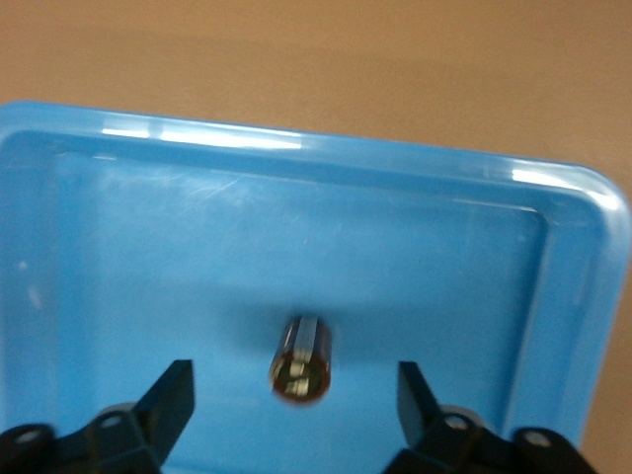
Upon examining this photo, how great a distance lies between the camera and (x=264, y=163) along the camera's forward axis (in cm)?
19.1

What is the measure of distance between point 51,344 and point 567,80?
0.33 m

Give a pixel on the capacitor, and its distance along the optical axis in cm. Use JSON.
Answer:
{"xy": [301, 360], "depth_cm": 17.8}

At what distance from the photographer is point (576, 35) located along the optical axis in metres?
0.19

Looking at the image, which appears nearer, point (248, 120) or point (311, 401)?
point (311, 401)

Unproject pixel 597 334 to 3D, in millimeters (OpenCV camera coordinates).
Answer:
(140, 47, 190)

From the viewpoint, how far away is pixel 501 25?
0.19 metres

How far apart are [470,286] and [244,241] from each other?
0.429 ft

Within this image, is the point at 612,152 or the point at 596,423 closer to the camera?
the point at 612,152

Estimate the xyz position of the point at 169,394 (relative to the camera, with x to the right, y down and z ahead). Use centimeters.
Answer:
(-5.1, 5.2, 13.0)

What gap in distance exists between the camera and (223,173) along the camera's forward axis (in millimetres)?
211

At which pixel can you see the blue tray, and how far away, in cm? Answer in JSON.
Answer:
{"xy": [444, 257], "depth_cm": 21.4}

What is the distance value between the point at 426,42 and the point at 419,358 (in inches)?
6.86

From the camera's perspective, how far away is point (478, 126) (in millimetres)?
202

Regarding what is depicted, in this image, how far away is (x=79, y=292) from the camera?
227mm

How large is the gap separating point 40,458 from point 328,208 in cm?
15.6

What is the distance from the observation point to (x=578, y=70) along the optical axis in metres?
0.20

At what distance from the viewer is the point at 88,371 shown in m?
0.24

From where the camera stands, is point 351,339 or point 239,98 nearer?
point 239,98
